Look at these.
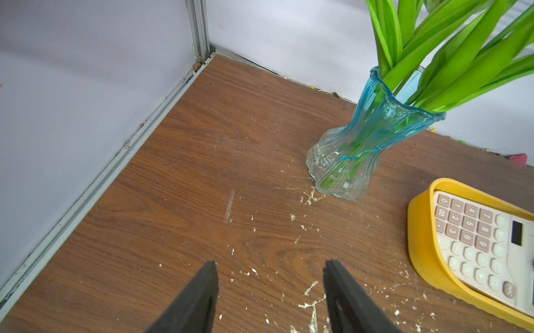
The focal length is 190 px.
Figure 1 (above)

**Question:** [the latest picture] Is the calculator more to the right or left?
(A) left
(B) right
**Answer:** B

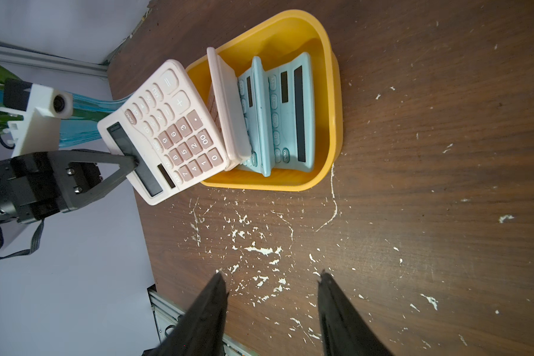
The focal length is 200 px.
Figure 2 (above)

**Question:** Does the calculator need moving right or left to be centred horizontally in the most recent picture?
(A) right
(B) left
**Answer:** A

